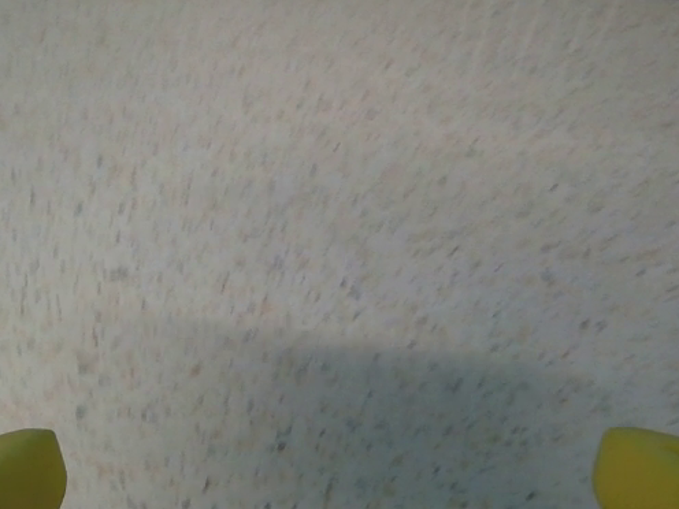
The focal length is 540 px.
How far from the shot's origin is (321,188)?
262 mm

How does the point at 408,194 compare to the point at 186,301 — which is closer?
the point at 186,301

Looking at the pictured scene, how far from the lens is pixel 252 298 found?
22.2 centimetres

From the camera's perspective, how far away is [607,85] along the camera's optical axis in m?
0.321

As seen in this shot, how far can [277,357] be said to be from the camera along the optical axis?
0.207 metres

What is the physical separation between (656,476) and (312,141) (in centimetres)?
23.0

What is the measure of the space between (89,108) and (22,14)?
0.401ft

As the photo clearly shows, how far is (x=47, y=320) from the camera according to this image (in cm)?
21.2

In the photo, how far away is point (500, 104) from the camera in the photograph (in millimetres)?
306

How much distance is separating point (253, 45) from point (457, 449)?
26.5cm

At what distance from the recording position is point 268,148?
278 mm

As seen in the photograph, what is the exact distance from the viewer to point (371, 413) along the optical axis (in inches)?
7.68

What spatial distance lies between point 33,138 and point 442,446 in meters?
0.253

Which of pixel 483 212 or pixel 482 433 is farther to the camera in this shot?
pixel 483 212

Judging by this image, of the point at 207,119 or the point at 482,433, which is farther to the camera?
the point at 207,119

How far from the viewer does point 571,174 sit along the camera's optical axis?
0.274 m

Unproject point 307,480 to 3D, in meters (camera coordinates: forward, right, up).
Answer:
(0.180, -0.011, -0.077)

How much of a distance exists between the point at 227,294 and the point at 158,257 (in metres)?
0.038

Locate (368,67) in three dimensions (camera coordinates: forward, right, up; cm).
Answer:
(32.4, 1.8, 11.3)

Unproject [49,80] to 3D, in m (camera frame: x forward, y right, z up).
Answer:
(0.307, -0.171, 0.103)

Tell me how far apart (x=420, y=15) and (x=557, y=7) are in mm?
97

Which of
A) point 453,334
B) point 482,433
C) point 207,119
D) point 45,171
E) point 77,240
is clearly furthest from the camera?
point 207,119

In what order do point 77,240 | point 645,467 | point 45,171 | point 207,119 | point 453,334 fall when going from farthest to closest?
point 207,119
point 45,171
point 77,240
point 453,334
point 645,467
